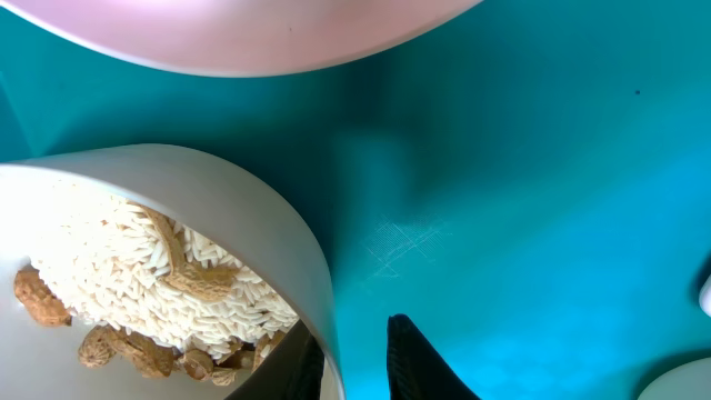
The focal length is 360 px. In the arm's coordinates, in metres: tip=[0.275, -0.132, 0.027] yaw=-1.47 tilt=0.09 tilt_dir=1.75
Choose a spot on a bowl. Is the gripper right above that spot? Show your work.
Bowl: pixel (193, 187)
Going straight down, the gripper lands at: (362, 258)
Offset right in the image: about -0.037 m
Offset up in the image: about 0.039 m
Image right, in the arm's axes = (cos(yaw), sin(yaw)) = (cos(-1.47), sin(-1.47)) = (0.101, -0.995)
Image up, in the arm's axes = (-sin(yaw), cos(yaw)) = (0.995, 0.101)
Move = offset right * image right + offset up * image up = -0.037 * (0.101, -0.995) + 0.039 * (0.995, 0.101) = (0.035, 0.041) m
Target = tip + move = (0.275, -0.132) + (0.035, 0.041) = (0.310, -0.091) m
Length of the move = sqrt(0.035^2 + 0.041^2) = 0.054 m
Lined up (within 0.02 m)? 0.054 >= 0.02, so no
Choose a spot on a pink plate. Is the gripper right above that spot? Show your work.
Pink plate: pixel (216, 38)
Going straight down, the gripper lands at: (362, 258)
Offset right in the image: about -0.034 m
Offset up in the image: about 0.069 m
Image right, in the arm's axes = (cos(yaw), sin(yaw)) = (cos(-1.47), sin(-1.47)) = (0.101, -0.995)
Image up, in the arm's axes = (-sin(yaw), cos(yaw)) = (0.995, 0.101)
Move = offset right * image right + offset up * image up = -0.034 * (0.101, -0.995) + 0.069 * (0.995, 0.101) = (0.065, 0.041) m
Target = tip + move = (0.275, -0.132) + (0.065, 0.041) = (0.340, -0.091) m
Length of the move = sqrt(0.065^2 + 0.041^2) = 0.077 m
Lined up (within 0.02 m)? 0.077 >= 0.02, so no
